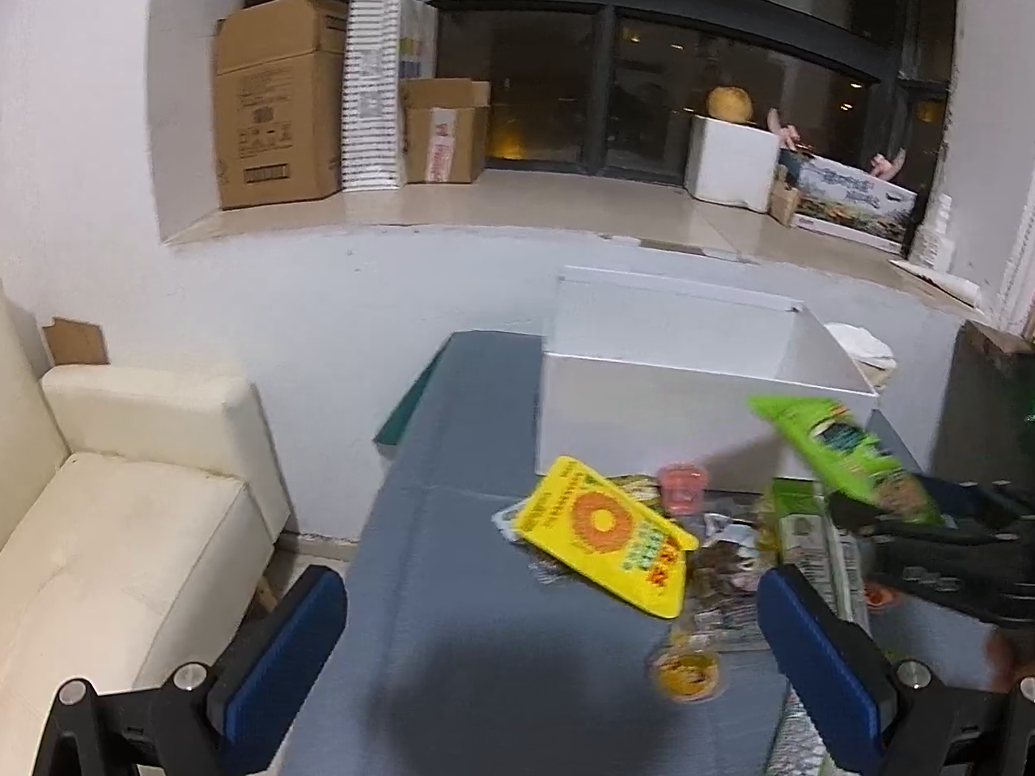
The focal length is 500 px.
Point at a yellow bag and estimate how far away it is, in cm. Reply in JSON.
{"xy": [575, 515], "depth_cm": 34.3}
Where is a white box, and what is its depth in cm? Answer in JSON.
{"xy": [652, 366], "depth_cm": 35.9}
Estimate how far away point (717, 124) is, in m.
0.821
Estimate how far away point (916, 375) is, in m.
0.720
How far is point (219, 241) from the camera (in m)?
0.600
